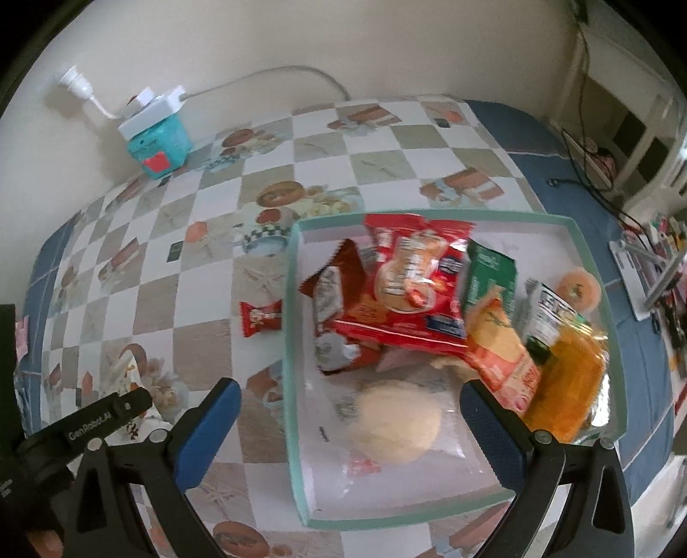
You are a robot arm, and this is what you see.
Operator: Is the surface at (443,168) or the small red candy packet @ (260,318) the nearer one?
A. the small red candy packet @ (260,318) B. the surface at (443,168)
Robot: A.
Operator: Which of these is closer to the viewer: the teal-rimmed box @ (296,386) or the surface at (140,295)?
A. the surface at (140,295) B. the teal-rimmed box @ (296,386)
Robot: B.
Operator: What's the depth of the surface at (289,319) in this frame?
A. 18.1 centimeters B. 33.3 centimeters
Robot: A.
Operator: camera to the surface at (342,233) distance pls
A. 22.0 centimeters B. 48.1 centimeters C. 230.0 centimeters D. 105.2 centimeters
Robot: A.
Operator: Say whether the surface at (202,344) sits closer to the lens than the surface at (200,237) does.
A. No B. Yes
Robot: B.
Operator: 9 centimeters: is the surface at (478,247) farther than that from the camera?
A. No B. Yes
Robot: B.
